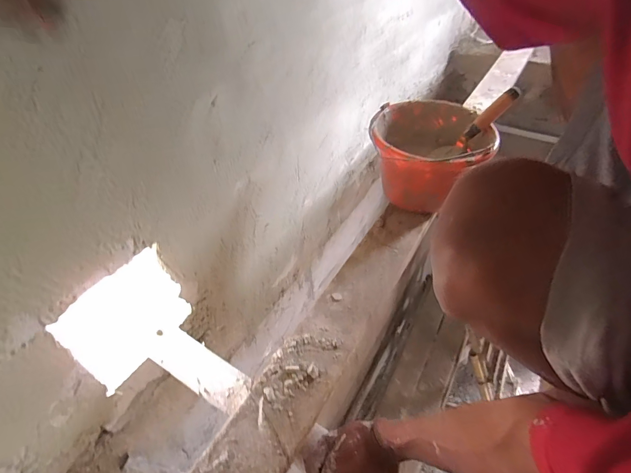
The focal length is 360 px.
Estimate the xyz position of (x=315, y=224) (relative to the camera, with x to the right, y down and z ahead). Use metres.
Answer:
(-0.001, -0.037, 1.116)

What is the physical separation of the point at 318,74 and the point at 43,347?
0.734 meters

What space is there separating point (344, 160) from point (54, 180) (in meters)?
0.833

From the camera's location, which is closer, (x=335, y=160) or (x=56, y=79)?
(x=56, y=79)

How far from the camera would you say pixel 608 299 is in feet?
0.626

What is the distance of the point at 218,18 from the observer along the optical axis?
0.542 meters

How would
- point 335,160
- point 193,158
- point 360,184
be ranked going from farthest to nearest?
point 360,184, point 335,160, point 193,158

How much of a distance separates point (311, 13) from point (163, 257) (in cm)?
55.1

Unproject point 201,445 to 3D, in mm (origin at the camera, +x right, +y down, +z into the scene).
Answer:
(-316, 578, 989)

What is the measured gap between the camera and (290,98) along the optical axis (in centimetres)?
77.3

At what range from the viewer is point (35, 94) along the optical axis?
383 millimetres

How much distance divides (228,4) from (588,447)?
642mm

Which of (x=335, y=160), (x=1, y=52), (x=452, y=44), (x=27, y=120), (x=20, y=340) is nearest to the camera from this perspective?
(x=1, y=52)

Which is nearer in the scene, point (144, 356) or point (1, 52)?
point (1, 52)

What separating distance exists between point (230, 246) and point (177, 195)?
205mm

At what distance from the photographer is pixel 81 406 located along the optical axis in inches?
23.26

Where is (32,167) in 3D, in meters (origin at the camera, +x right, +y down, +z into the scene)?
(-0.323, -0.078, 0.406)

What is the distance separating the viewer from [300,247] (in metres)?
1.077

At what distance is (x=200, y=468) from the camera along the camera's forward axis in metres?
0.436

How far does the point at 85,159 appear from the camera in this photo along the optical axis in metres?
0.454

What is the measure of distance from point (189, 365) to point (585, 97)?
693 millimetres

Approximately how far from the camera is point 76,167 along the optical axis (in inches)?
17.64

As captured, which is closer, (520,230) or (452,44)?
(520,230)
